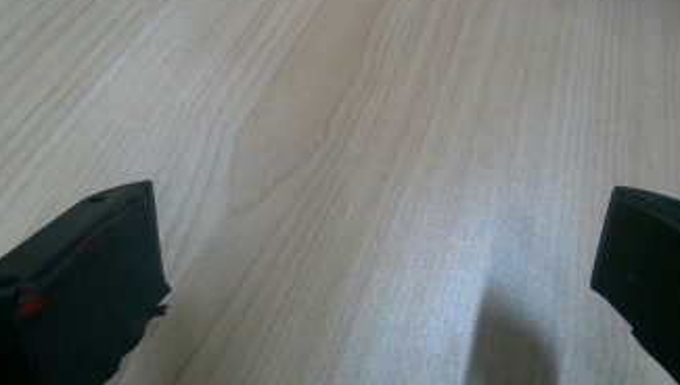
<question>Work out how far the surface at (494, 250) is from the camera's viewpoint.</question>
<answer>0.116 m</answer>
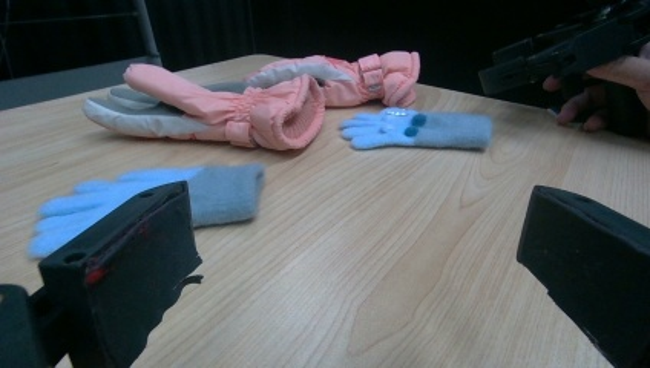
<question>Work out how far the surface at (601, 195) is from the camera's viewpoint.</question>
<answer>0.230 m</answer>
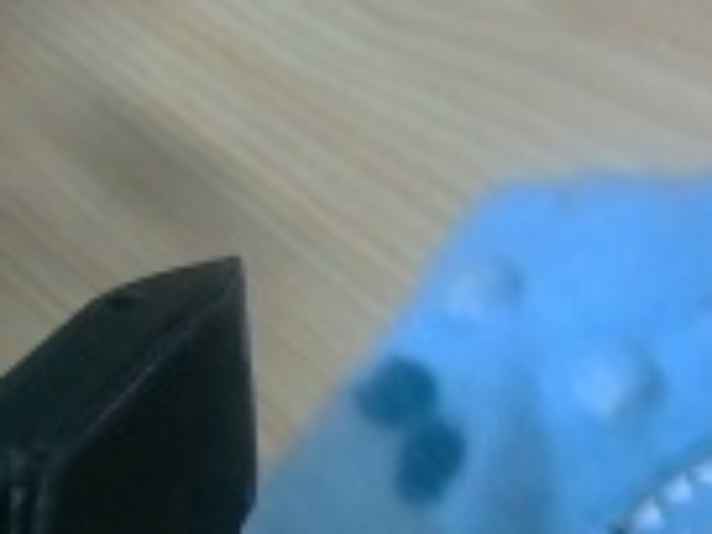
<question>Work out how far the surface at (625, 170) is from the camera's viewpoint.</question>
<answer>0.218 m</answer>
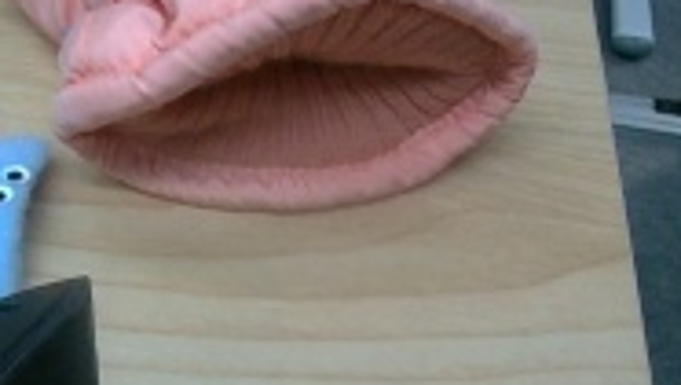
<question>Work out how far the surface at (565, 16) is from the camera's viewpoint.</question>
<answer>0.250 m</answer>
